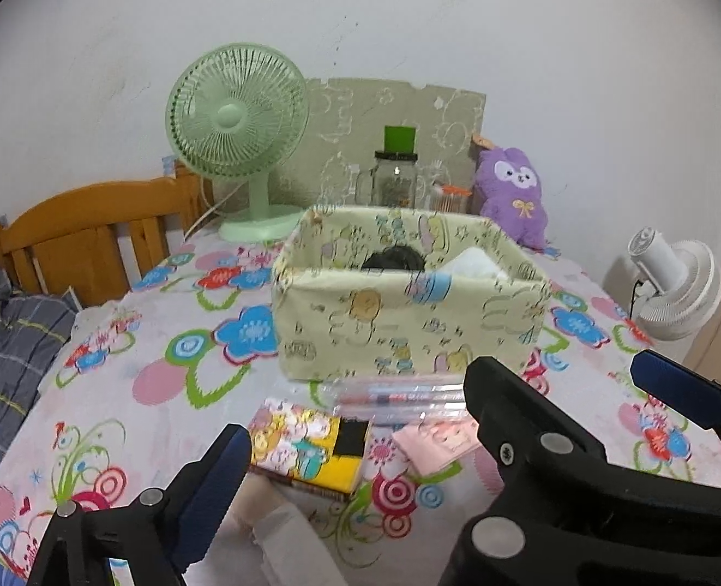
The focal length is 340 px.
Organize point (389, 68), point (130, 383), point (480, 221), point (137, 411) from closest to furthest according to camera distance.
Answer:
point (137, 411) < point (130, 383) < point (480, 221) < point (389, 68)

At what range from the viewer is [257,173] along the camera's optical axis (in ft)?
1.543

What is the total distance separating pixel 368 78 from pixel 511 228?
0.396 meters

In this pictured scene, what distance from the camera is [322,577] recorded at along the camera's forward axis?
116 millimetres

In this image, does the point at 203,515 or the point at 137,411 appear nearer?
the point at 203,515

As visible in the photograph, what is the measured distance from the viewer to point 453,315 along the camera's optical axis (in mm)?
218

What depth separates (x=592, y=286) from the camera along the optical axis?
446 millimetres

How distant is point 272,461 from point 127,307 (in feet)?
1.043

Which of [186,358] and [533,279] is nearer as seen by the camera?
[533,279]

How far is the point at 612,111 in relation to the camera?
53.9 centimetres

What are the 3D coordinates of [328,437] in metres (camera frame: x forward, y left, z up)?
(0.185, 0.019, -0.084)

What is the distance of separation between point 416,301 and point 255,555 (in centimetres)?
18.2

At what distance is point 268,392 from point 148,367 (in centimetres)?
12.8

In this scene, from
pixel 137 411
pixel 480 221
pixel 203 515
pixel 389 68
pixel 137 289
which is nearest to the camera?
pixel 203 515

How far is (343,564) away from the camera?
0.438 feet

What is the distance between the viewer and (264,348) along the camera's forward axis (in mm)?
293

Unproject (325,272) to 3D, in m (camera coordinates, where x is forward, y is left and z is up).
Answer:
(0.206, 0.022, 0.013)

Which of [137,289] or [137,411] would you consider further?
[137,289]

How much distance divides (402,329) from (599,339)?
0.270m

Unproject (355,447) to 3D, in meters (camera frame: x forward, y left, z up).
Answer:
(0.178, 0.003, -0.088)

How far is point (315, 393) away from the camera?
248 mm

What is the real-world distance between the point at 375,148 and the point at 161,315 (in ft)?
1.646

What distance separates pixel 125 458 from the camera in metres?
0.177
